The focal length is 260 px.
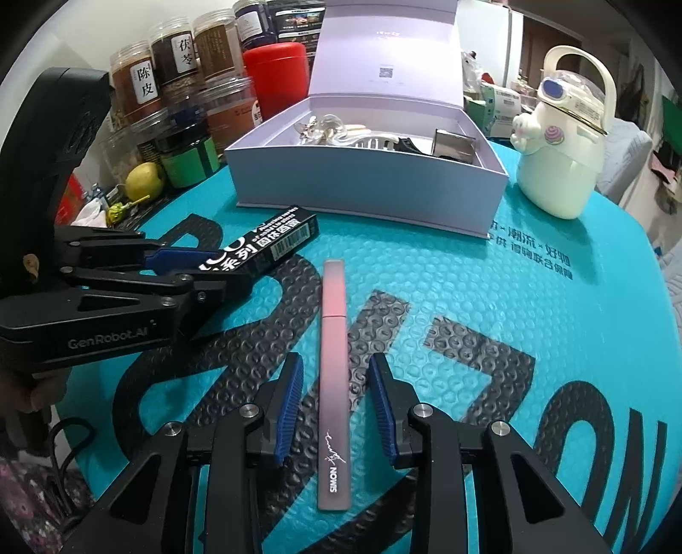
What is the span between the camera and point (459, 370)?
121 millimetres

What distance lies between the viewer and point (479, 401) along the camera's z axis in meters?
0.109

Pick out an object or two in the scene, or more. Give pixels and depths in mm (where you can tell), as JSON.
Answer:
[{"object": "slim pink cosmetic tube", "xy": [333, 384], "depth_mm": 114}, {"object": "red canister", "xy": [279, 79], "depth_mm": 267}, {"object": "teal mat", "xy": [533, 298], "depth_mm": 143}, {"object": "cream cartoon water bottle", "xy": [559, 158]}, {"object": "lemon", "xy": [145, 179], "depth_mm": 234}, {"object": "white box", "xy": [367, 192], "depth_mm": 183}]

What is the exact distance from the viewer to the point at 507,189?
23.4 cm

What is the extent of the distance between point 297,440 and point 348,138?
0.245m

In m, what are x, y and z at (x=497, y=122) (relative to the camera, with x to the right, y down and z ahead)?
(0.280, -0.291, 0.320)

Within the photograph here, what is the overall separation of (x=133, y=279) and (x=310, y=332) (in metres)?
0.093

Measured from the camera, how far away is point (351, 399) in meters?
0.116

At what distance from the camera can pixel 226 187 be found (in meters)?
0.250

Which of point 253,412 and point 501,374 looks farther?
point 501,374

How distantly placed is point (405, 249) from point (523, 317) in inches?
3.70

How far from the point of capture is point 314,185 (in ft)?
0.619

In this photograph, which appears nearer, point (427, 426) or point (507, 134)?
point (427, 426)

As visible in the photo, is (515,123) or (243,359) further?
(515,123)

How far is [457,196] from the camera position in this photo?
0.164m

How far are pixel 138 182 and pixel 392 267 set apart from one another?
0.306 meters

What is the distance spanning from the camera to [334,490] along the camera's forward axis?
8.6 centimetres

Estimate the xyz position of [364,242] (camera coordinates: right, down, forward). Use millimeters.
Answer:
(20, -34, 181)
